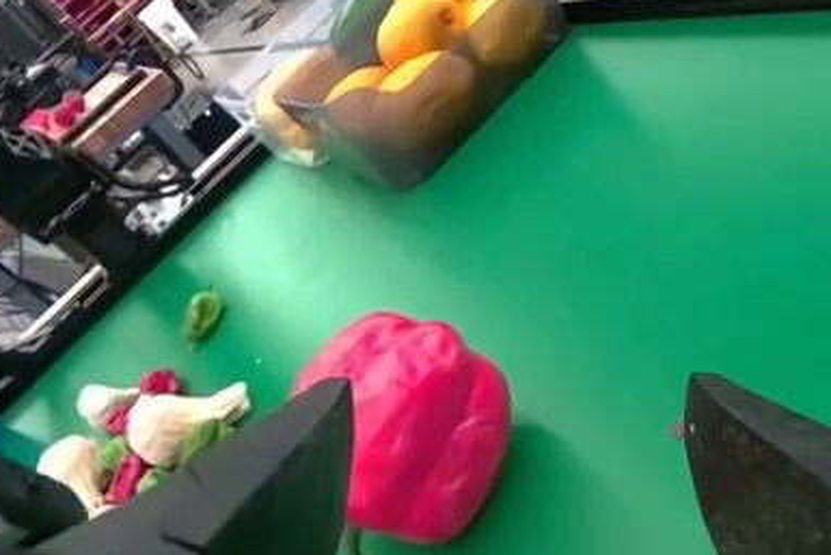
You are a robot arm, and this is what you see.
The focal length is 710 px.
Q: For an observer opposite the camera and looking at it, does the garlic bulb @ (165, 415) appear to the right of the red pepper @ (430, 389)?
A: yes
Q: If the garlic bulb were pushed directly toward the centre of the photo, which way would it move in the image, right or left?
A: right
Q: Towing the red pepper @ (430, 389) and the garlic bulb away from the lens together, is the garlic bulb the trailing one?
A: no
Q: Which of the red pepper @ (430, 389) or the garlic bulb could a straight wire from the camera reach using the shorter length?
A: the red pepper
